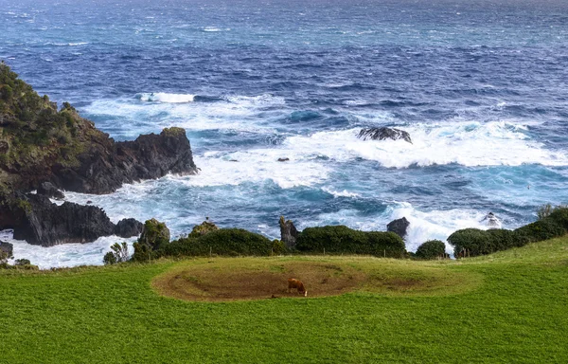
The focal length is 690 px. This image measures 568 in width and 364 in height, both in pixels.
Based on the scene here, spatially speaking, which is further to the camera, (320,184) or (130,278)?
(320,184)

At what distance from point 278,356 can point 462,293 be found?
12442 millimetres

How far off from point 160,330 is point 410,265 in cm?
1742

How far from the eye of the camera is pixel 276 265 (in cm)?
4309

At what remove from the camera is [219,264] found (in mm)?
43594

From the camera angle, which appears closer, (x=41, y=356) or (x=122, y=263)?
(x=41, y=356)

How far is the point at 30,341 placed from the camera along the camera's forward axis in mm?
33438

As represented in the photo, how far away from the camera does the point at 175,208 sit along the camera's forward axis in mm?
71875

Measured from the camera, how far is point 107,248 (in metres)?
62.0

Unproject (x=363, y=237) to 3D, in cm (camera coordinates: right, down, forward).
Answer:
(582, 403, 5047)

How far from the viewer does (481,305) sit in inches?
1458

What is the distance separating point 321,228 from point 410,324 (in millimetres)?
16852

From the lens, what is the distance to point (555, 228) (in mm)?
52969

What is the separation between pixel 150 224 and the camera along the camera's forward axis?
5847cm

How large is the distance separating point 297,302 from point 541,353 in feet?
41.3

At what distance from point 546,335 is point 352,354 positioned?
9693 millimetres

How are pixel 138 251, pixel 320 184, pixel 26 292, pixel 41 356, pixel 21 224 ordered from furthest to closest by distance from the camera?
pixel 320 184
pixel 21 224
pixel 138 251
pixel 26 292
pixel 41 356

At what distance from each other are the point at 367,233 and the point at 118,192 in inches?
1318

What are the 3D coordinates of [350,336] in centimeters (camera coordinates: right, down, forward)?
(324, 752, 3369)

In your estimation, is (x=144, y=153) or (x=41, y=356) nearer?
(x=41, y=356)

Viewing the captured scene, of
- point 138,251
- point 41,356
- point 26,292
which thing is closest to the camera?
point 41,356

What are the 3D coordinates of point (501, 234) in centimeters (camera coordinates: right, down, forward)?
(1659, 401, 5294)

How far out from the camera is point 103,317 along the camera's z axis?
118 feet
